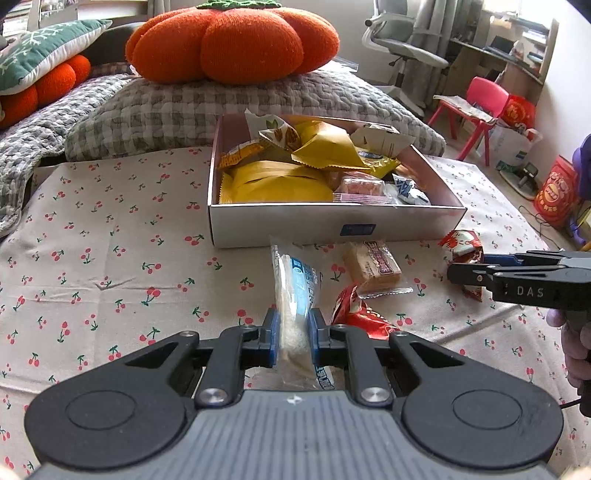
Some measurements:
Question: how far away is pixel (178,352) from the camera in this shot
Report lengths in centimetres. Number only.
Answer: 7.8

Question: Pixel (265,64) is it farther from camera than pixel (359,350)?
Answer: yep

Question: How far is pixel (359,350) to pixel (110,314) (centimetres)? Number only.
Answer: 19.1

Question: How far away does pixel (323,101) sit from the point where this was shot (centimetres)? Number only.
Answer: 37.0

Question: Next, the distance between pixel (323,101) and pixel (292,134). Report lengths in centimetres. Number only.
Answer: 13.0

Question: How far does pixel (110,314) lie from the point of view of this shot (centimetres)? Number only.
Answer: 17.8

